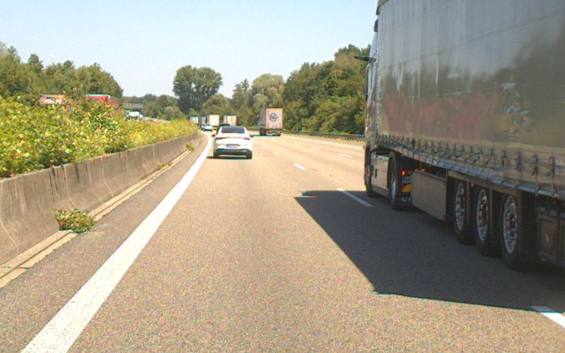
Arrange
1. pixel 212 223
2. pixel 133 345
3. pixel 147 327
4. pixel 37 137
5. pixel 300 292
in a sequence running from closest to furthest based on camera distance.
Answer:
pixel 133 345
pixel 147 327
pixel 300 292
pixel 37 137
pixel 212 223

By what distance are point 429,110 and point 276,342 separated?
9.56m

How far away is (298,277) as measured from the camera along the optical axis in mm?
10823

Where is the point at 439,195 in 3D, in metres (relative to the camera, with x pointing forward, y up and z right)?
(16.24, -0.27, 2.34)

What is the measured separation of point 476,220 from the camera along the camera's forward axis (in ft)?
44.6

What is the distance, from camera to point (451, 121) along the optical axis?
49.2 ft

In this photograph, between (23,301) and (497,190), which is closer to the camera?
(23,301)

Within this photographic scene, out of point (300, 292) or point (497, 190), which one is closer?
point (300, 292)

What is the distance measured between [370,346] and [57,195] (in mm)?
9720

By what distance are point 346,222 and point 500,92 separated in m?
5.30

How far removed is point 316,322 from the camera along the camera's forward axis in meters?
8.48

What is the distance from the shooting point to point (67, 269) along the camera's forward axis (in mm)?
11085

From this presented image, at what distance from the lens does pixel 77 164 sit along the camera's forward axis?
60.5 ft

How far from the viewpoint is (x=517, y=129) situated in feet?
36.8

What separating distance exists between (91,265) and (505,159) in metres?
4.55

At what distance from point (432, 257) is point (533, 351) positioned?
17.1ft

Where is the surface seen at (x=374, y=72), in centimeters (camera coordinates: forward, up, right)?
(2393, 221, 205)

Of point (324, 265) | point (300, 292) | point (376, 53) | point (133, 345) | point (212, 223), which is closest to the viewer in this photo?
point (133, 345)

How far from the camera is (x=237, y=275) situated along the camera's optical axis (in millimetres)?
10910

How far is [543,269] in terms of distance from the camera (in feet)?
35.6

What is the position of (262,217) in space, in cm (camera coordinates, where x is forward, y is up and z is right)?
(1788, -64, -34)

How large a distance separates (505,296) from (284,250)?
3868mm

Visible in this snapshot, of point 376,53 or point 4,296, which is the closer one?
point 4,296
